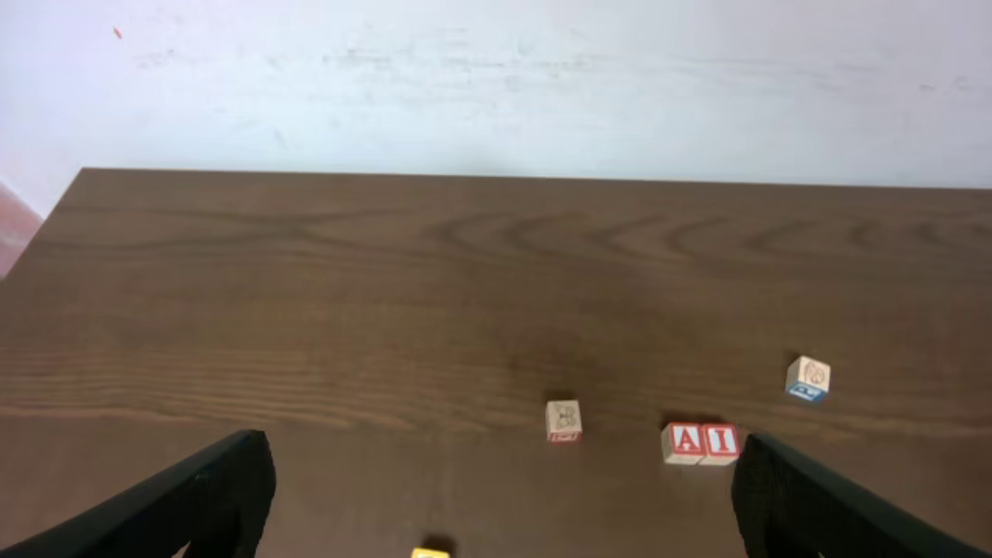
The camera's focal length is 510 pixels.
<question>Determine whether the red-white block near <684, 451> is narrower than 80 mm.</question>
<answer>Yes.</answer>
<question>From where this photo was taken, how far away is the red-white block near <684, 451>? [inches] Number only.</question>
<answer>18.1</answer>
